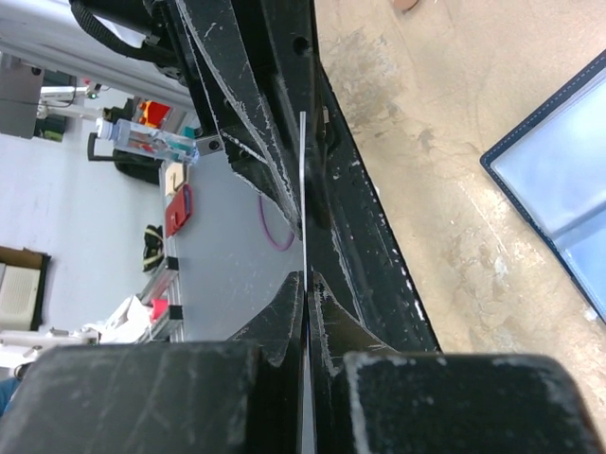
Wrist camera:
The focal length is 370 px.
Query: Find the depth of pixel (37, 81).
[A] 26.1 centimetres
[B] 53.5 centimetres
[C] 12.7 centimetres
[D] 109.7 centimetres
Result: [D]
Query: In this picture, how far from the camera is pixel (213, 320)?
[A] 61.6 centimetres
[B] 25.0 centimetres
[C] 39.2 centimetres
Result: [A]
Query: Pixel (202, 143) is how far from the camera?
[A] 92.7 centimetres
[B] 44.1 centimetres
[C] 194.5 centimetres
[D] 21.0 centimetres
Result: [D]
